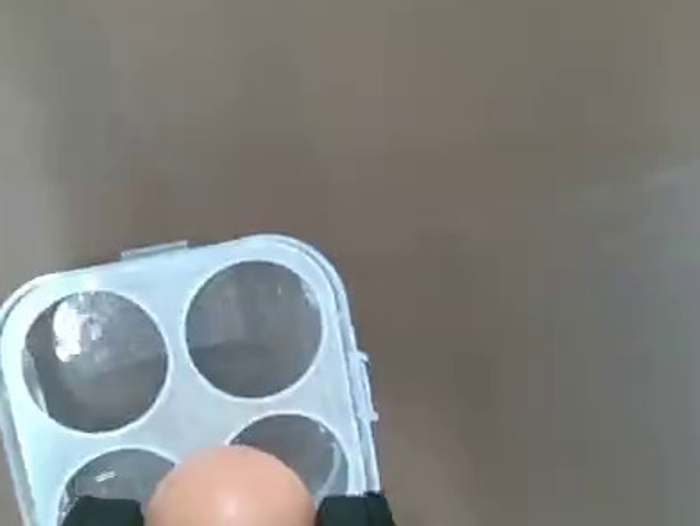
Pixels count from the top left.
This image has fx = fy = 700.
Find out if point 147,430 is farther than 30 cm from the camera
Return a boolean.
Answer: false
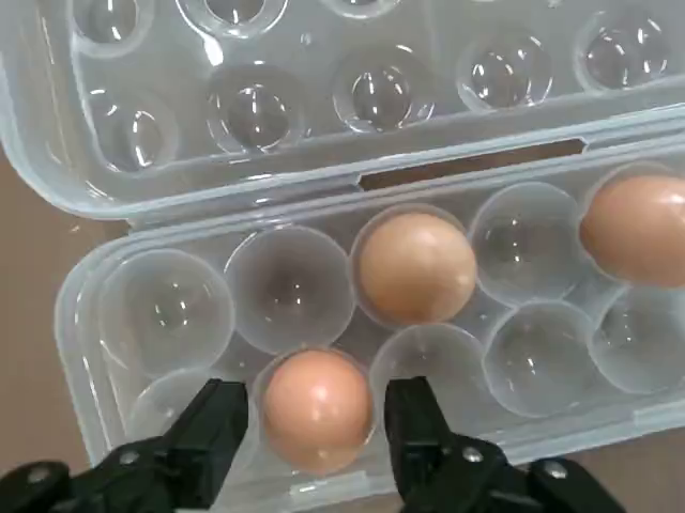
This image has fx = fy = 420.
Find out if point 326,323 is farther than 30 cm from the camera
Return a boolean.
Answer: false
